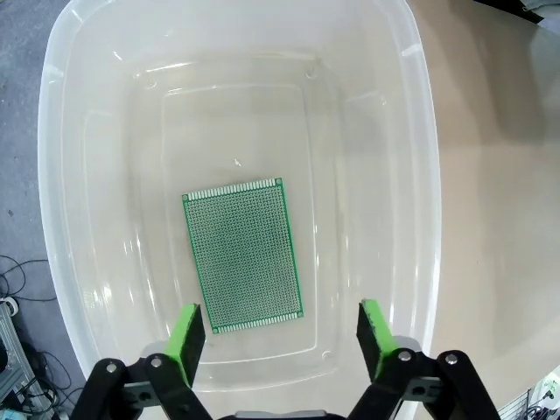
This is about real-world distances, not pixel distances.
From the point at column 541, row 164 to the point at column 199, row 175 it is 0.398 m.
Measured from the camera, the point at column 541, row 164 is 0.298 m away.
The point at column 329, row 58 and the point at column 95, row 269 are 0.263 m apart.
